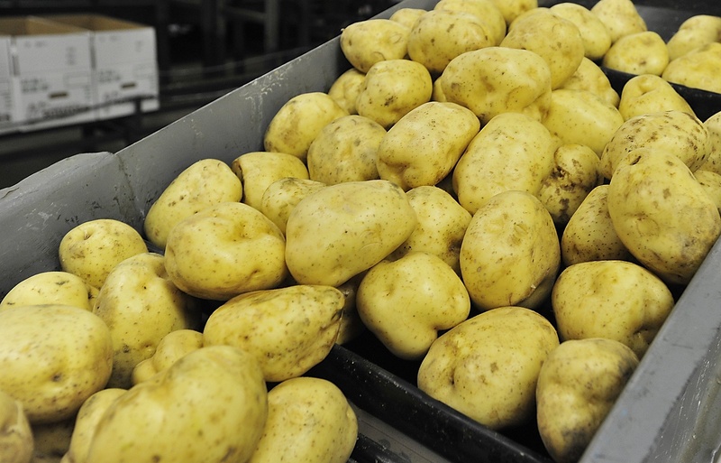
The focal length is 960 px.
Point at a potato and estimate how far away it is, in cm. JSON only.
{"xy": [489, 365], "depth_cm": 64.1}
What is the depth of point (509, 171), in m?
0.757
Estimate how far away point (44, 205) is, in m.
0.788
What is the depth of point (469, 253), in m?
0.703
